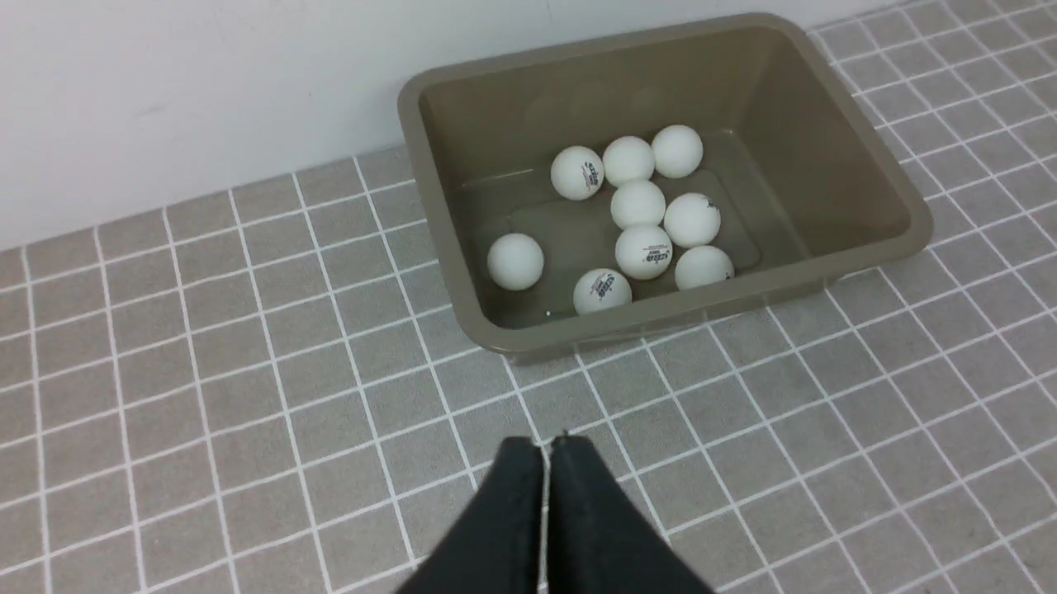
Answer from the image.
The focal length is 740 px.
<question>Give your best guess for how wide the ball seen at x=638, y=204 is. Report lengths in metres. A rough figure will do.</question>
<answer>Roughly 0.04 metres.</answer>
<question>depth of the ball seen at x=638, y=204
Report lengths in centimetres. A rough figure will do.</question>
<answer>Roughly 54 centimetres.</answer>
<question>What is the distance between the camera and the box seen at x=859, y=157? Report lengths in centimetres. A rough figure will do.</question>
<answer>Roughly 51 centimetres.</answer>
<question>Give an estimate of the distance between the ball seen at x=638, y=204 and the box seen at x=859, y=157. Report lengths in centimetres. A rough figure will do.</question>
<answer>Roughly 15 centimetres.</answer>
